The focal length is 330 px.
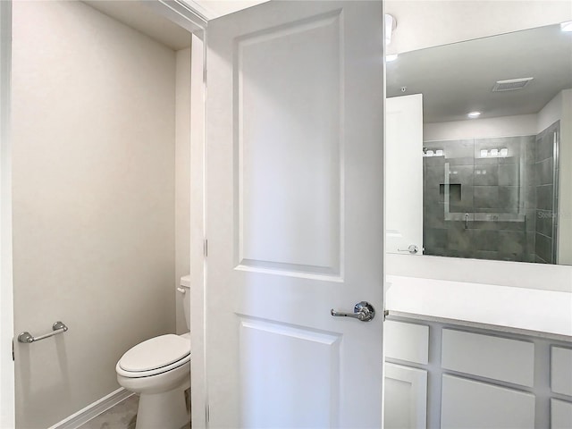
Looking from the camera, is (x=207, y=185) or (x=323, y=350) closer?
(x=323, y=350)

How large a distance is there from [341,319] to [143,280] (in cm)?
174

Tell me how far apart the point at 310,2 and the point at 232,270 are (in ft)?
3.65

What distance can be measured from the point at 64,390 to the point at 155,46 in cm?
237

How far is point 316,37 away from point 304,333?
1140 mm

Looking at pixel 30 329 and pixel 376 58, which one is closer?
pixel 376 58

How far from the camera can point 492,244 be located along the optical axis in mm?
1597

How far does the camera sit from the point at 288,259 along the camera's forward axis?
133 cm

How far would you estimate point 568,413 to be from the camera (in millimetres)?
1082

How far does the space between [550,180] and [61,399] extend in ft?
9.23

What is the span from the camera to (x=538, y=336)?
1.09 meters

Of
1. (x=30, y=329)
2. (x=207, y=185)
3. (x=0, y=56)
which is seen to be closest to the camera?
(x=0, y=56)

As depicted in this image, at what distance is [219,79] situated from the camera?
1456mm

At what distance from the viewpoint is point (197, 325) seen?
1595 mm

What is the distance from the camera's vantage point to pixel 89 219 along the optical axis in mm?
2086

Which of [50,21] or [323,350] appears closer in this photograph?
[323,350]

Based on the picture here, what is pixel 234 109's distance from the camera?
1.43 m

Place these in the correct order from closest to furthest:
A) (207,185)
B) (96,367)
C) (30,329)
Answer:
1. (207,185)
2. (30,329)
3. (96,367)

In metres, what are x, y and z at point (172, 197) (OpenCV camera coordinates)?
(-0.91, -0.13, 2.65)

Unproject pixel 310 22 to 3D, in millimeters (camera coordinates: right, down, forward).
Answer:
(93, -724, 1251)

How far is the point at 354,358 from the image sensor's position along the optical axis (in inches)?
48.0

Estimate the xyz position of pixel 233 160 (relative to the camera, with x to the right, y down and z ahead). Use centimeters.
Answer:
(-23, -23, 143)

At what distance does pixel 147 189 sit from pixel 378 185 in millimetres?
1870
